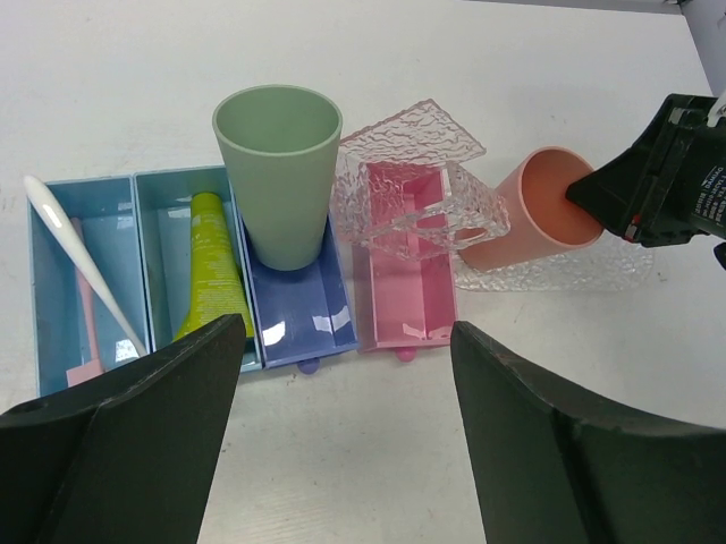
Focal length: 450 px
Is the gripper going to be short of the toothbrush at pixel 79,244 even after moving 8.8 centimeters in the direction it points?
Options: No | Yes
Yes
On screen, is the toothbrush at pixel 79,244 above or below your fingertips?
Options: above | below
above
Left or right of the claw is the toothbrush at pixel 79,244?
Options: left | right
left
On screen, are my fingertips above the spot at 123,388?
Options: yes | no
yes
